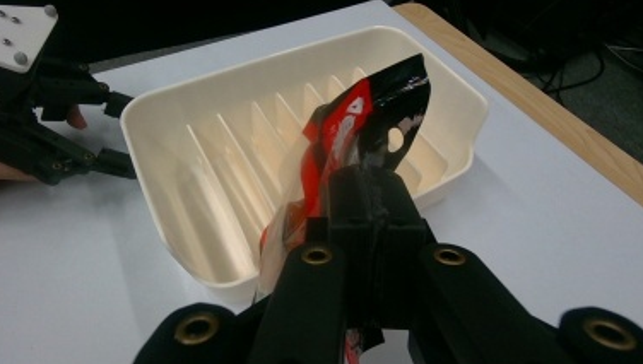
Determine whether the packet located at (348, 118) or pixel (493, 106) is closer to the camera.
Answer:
The packet located at (348, 118)
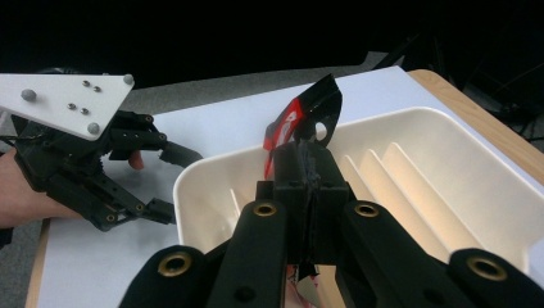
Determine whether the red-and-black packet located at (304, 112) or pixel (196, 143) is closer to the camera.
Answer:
The red-and-black packet located at (304, 112)
